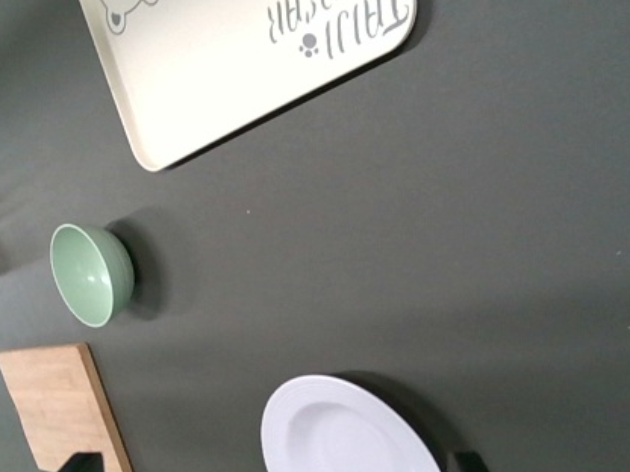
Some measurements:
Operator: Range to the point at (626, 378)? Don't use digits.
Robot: forty-one centimetres
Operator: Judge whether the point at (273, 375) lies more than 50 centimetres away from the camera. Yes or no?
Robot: yes
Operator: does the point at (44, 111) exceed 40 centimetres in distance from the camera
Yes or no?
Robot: yes
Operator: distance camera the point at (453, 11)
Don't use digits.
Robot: forty-two centimetres
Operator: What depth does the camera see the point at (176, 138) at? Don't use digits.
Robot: sixty-three centimetres
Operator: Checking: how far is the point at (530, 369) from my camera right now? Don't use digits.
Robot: forty-five centimetres
